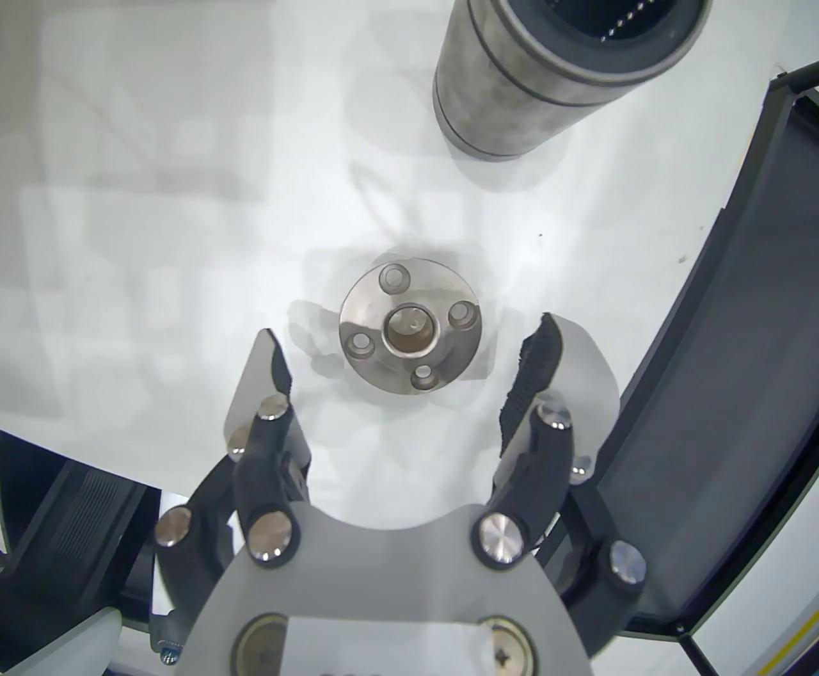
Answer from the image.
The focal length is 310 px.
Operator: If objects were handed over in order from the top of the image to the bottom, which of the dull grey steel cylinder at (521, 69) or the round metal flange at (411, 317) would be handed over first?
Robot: the dull grey steel cylinder
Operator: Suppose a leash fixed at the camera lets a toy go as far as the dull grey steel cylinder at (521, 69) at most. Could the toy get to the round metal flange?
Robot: no
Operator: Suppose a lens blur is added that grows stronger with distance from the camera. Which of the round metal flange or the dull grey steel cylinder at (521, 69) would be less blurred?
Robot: the dull grey steel cylinder
